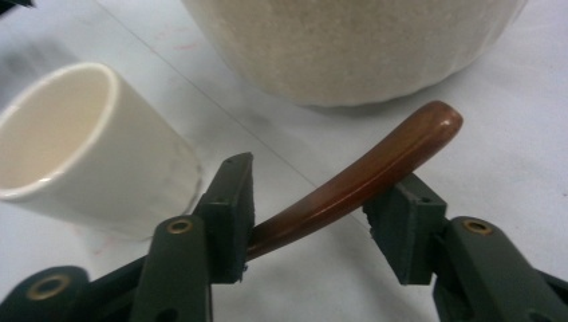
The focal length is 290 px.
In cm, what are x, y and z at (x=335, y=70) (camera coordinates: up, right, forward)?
(3.5, 2.0, 11.4)

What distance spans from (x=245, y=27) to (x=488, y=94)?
120 mm

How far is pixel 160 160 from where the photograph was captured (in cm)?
12.7

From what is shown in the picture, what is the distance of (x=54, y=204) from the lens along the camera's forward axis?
105 mm

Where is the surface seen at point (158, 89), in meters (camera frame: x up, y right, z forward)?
(0.053, -0.093, 0.216)

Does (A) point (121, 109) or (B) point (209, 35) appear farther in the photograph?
(B) point (209, 35)

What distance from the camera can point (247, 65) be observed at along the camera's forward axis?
0.13 m

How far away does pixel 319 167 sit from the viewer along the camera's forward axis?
0.483 feet

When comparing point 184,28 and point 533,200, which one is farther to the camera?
point 184,28

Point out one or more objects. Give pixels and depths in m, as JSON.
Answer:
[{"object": "cream rice container", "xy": [355, 46], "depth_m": 0.101}, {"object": "small white cup", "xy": [86, 146], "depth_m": 0.098}]

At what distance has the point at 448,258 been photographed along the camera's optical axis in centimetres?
6.7

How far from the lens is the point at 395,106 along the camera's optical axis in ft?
0.50

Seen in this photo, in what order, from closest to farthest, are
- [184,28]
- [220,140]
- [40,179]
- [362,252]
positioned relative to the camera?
[40,179] → [362,252] → [220,140] → [184,28]

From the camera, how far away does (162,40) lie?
0.805 feet

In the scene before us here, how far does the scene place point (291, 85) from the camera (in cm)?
13.0

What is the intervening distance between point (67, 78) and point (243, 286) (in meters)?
0.12

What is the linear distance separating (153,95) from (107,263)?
0.389 feet

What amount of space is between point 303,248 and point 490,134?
99mm
